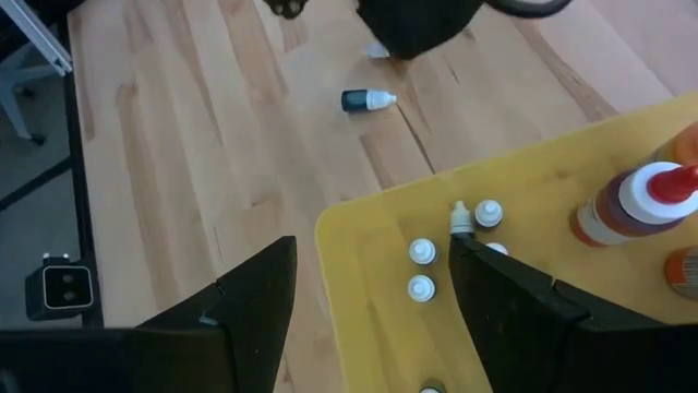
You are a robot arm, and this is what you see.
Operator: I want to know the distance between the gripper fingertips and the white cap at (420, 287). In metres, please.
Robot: The white cap at (420, 287) is 0.139 m away.
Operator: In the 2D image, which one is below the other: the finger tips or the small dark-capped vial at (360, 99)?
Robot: The finger tips appear below the small dark-capped vial at (360, 99) in the 2D image.
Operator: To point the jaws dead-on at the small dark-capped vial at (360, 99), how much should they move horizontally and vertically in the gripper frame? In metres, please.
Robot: Shift 0.001 m to the right and 0.024 m up.
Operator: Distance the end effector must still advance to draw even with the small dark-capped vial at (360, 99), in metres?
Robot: 0.227 m ahead.
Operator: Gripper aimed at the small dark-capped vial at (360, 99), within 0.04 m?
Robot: Yes.
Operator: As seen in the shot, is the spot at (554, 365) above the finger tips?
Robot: No.
